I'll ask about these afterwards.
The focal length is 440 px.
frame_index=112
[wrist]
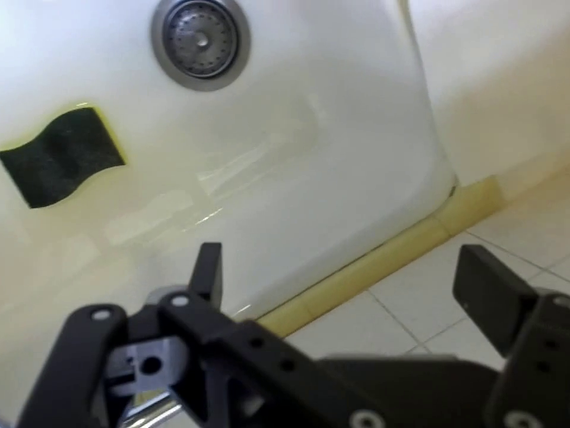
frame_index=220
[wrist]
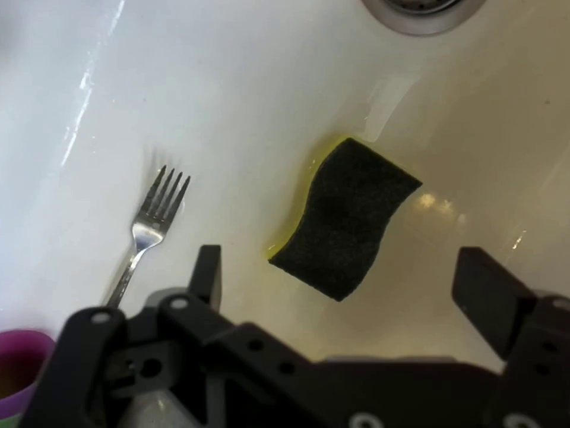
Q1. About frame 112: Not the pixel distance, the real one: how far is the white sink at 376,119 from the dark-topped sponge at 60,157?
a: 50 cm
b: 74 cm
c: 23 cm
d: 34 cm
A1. d: 34 cm

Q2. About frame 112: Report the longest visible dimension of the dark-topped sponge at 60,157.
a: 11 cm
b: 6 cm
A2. a: 11 cm

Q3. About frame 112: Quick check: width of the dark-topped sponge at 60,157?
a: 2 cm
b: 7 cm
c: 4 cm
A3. b: 7 cm

